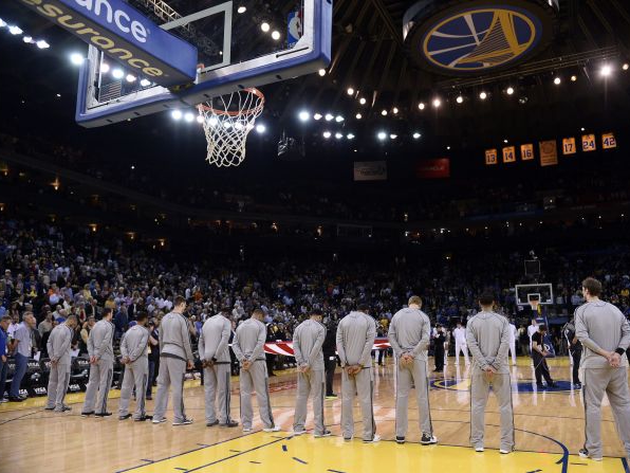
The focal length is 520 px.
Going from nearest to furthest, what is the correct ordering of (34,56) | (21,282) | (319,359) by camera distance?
(319,359) < (21,282) < (34,56)

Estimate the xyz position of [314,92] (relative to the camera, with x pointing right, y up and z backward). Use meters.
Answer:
(-0.02, 6.57, -23.99)

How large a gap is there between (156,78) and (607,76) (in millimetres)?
24720

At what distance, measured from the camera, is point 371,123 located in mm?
29528

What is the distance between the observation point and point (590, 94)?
90.8ft

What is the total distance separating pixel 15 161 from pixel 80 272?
24.0 ft

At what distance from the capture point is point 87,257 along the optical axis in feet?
71.6

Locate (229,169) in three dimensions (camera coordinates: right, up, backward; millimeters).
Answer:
(-5784, 4530, -35824)

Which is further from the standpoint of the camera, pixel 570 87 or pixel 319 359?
pixel 570 87

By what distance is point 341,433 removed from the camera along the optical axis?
7.39m

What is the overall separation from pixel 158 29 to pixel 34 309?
1281 cm

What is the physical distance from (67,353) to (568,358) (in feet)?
61.6

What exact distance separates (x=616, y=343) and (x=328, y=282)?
27375 millimetres

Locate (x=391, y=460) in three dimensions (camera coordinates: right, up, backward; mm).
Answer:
(859, -2510, -5865)

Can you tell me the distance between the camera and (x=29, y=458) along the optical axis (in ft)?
21.0

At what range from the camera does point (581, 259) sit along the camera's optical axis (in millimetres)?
31274

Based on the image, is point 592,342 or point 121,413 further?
point 121,413

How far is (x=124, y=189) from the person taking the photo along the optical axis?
28.3 m

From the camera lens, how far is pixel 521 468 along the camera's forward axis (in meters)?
5.42

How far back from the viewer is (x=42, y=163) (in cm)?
2436

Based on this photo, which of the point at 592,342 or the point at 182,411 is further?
the point at 182,411

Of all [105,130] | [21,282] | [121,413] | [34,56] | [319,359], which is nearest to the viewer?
[319,359]

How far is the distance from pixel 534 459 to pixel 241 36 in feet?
33.3
